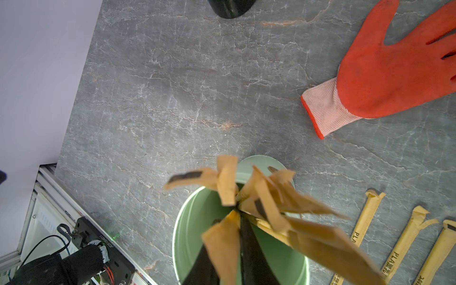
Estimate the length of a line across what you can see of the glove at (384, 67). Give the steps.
Actual size: about 12.3 cm
Endpoints: (367, 17), (400, 111)
Apparent size = sqrt((400 - 367)^2 + (111 - 17)^2) = 100 px
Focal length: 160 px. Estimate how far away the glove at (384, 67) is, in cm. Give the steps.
Depth = focal length * actual size / apparent size = 160 * 12.3 / 100 = 19.7 cm
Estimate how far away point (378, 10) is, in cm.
20.7
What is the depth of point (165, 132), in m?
0.322
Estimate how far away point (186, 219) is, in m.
0.142
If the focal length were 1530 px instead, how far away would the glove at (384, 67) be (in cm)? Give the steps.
Depth = focal length * actual size / apparent size = 1530 * 12.3 / 100 = 188.2 cm
